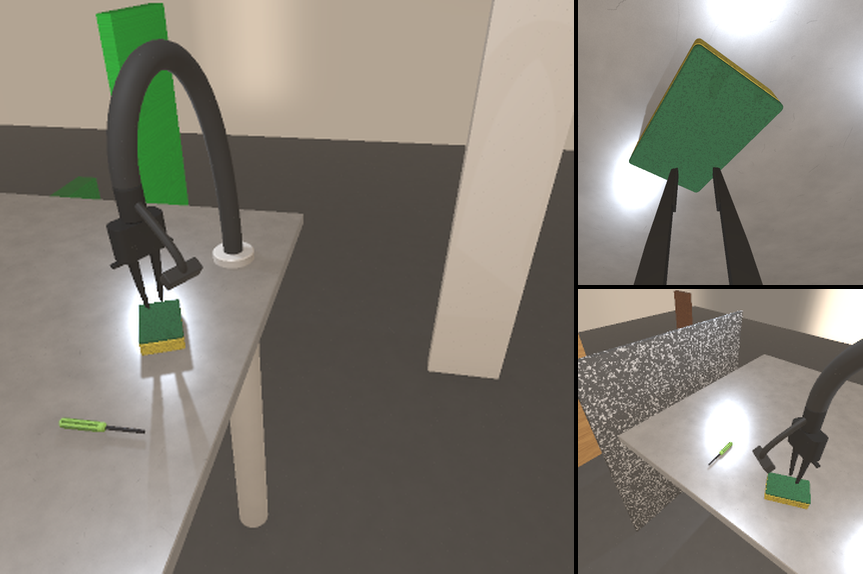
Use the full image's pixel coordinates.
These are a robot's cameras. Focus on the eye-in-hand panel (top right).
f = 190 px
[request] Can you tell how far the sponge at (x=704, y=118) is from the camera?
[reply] around 5.4 inches
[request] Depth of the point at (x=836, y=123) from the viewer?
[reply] around 7.3 inches
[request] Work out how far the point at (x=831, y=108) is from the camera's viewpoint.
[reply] around 6.9 inches
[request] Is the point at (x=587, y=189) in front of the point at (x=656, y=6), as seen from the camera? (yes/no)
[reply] no
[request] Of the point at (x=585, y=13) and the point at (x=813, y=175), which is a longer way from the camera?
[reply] the point at (x=813, y=175)
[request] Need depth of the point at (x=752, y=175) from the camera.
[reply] around 8.6 inches
